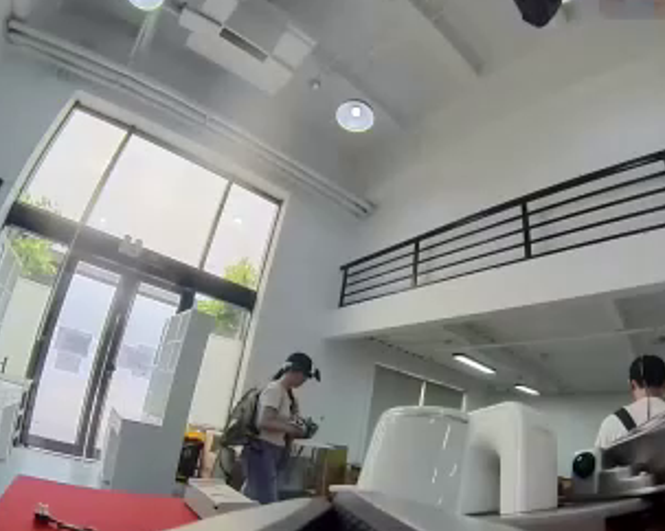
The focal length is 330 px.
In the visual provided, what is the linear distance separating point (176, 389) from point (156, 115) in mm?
3548

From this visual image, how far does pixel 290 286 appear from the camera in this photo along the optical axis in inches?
183.69

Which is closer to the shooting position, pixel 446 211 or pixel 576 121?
pixel 576 121

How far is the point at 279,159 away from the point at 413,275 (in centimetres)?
248.9

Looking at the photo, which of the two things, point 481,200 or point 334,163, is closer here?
point 481,200

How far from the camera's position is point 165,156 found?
426.8cm

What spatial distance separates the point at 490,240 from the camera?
11.371ft

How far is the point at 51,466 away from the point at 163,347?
1613 millimetres

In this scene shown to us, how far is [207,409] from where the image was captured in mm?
3572

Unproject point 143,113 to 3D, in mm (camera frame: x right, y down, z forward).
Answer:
(-2381, -2081, 3915)

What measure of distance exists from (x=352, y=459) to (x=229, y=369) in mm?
2393

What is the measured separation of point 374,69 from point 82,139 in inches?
152.15

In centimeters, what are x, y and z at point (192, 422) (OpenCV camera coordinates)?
(-168.0, 181.8, 341.6)

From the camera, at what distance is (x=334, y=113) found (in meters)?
5.076

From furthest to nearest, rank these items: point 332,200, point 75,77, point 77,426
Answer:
point 332,200 → point 75,77 → point 77,426

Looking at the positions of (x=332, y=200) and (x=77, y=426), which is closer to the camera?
(x=77, y=426)

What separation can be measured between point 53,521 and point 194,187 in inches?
177.25

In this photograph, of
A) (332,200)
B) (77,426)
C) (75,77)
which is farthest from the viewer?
(332,200)

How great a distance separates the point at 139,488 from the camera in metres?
2.037

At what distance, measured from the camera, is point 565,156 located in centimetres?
315.3

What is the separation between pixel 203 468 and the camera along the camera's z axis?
9.379 feet

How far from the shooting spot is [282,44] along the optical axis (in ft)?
11.785

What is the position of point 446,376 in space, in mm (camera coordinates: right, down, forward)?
(2332, 2160, 6238)
